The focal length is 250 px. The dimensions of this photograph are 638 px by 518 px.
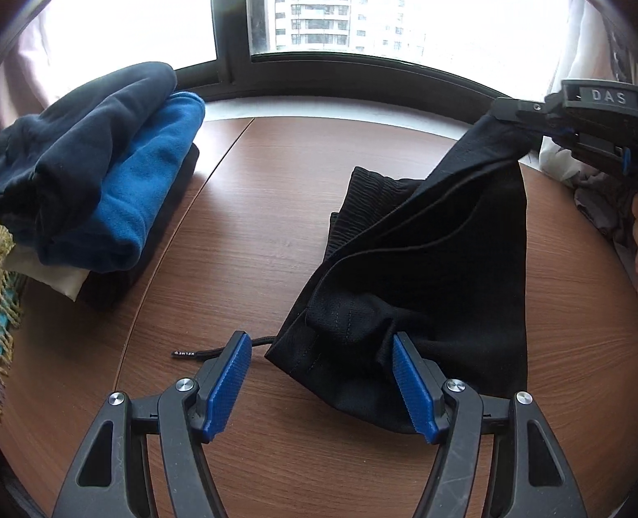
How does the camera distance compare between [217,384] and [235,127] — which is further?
[235,127]

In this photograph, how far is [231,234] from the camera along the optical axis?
8.78 inches

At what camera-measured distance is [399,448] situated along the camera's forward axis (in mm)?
123

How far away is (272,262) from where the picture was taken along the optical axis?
20.6cm

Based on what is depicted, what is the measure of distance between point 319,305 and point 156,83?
0.222 metres

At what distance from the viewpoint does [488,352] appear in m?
0.117

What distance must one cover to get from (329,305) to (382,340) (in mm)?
32

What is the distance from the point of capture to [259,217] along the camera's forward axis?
23.6 centimetres

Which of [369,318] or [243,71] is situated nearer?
[369,318]

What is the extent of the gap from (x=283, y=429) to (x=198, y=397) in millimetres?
93

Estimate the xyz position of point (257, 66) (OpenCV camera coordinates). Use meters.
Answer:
(-0.123, -0.392, 0.395)

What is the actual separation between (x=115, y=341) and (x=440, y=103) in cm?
61.2

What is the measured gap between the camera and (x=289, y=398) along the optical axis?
144 millimetres

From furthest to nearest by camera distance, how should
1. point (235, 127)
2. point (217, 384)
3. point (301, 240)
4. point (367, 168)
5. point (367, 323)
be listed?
point (235, 127) > point (367, 168) > point (301, 240) > point (367, 323) > point (217, 384)

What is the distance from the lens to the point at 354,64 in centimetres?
37.6

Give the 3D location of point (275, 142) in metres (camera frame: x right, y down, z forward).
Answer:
(-0.060, -0.161, 0.322)

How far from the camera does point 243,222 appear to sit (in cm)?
23.2

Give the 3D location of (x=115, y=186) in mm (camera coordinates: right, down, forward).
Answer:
(-138, -52, 127)

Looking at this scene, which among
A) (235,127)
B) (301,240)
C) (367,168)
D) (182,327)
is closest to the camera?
(182,327)

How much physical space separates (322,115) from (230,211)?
0.862 feet

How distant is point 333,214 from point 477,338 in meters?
0.161

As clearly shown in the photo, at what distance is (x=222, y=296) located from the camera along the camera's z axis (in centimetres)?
18.6
